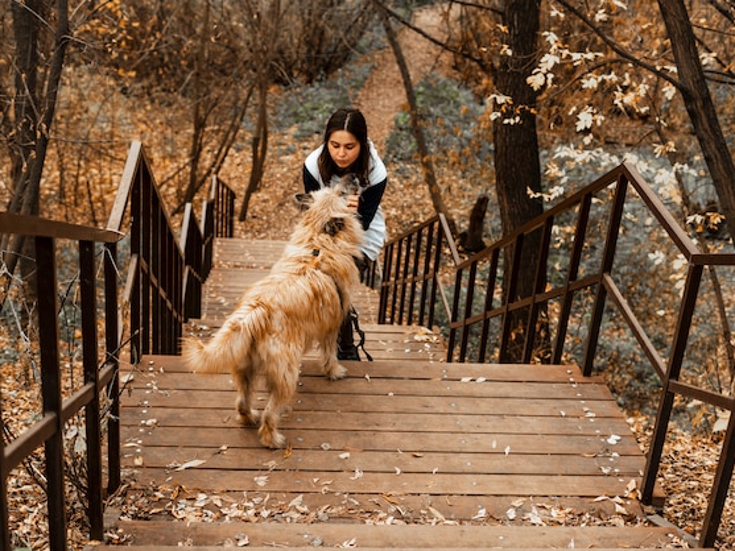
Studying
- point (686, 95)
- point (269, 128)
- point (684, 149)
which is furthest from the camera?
point (269, 128)

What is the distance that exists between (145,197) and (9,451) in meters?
2.60

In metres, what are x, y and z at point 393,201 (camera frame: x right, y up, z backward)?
(0.60, 1.69, -15.74)

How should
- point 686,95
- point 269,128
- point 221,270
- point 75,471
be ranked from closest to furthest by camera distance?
point 75,471 < point 686,95 < point 221,270 < point 269,128

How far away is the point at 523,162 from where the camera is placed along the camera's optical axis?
24.9ft

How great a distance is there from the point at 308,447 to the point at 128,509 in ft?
3.14

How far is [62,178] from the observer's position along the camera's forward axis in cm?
1262

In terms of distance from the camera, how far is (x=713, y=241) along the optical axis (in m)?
12.5

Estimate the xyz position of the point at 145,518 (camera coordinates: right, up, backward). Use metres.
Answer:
(-0.95, -1.04, -2.96)

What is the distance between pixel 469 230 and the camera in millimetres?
13627

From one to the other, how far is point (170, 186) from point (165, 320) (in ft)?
34.2

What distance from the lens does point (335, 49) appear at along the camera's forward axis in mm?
20777

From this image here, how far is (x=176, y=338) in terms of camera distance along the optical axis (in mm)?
5801

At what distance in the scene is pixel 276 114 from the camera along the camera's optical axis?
19379mm

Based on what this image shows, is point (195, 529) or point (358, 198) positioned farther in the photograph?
point (358, 198)

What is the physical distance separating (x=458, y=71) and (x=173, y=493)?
60.6 ft

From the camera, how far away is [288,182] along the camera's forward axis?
1688 cm

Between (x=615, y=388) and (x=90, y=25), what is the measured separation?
10.5 metres

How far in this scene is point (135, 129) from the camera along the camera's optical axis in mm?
15811

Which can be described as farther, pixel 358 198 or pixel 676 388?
pixel 358 198

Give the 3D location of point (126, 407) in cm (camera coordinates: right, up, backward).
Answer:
(-132, -72, -379)

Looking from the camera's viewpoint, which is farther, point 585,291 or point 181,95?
point 181,95

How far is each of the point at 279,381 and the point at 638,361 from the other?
7860 mm
